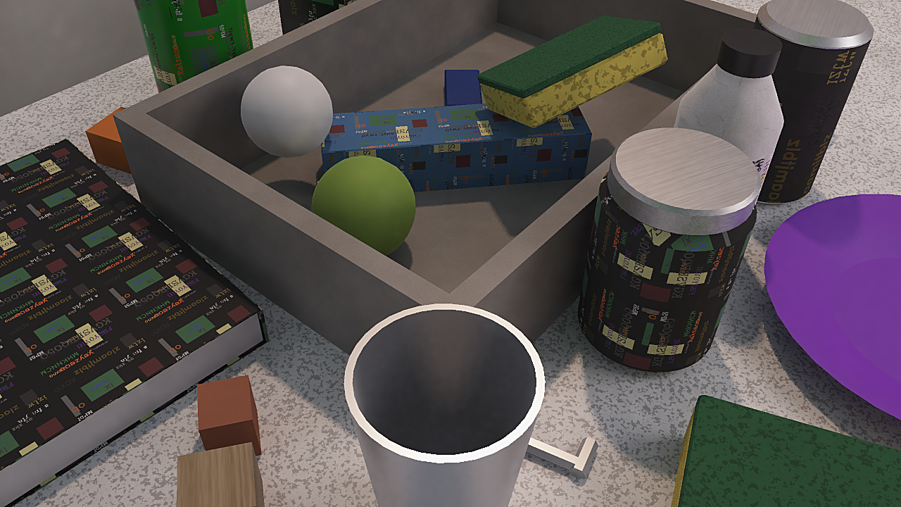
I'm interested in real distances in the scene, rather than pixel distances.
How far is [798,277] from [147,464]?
1.209 ft

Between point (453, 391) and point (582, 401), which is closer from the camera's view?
point (453, 391)

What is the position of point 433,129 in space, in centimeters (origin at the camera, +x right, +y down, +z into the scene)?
(-1.1, -8.2, 51.7)

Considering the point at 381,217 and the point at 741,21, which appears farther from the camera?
the point at 741,21

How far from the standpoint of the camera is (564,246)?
0.407m

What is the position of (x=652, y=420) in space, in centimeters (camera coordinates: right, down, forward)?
(10.2, 8.5, 39.7)

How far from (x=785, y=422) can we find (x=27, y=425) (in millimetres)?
346

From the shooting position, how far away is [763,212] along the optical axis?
52.2 cm

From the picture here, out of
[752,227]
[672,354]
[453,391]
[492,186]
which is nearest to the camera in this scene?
[453,391]

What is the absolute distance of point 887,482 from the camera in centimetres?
33.4

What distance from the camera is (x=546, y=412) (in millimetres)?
400

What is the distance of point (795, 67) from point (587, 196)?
0.522ft

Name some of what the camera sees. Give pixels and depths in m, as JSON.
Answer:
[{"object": "box", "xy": [462, 146], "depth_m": 0.508}, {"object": "hex key", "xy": [564, 458], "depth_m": 0.372}]

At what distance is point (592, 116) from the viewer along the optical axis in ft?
1.972

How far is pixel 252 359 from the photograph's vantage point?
423 millimetres

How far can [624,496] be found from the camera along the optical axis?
0.366 m

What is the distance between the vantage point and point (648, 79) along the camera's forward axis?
643 mm

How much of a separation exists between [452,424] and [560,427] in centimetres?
7.3
